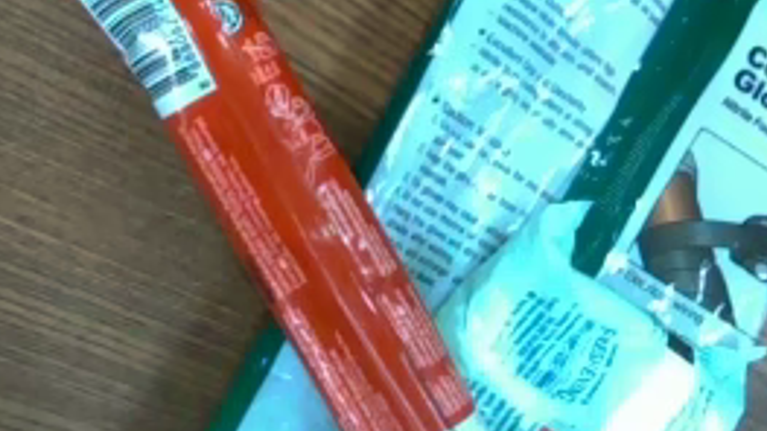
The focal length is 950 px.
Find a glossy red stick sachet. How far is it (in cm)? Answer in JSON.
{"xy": [287, 240], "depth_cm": 19.1}
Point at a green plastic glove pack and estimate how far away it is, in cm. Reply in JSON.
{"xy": [666, 138], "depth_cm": 23.3}
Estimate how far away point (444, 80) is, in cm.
21.3
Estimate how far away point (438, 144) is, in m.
0.212
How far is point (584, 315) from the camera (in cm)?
20.7
